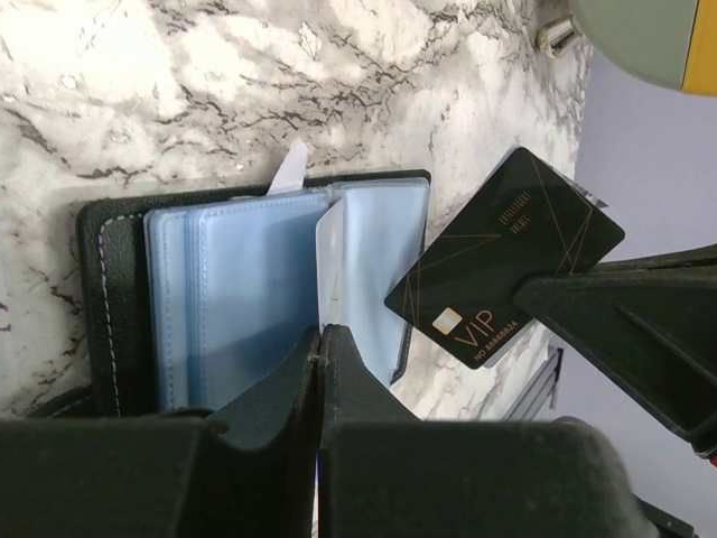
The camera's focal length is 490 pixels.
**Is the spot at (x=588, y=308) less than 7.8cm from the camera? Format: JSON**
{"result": false}

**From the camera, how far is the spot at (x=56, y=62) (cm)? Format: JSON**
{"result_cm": 9.3}

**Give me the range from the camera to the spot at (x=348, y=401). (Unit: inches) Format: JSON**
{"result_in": 3.4}

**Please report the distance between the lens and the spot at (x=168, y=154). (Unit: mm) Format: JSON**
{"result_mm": 117}

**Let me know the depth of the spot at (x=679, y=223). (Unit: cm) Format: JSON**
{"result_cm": 55.3}

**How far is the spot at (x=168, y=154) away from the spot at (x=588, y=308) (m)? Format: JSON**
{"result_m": 0.160}

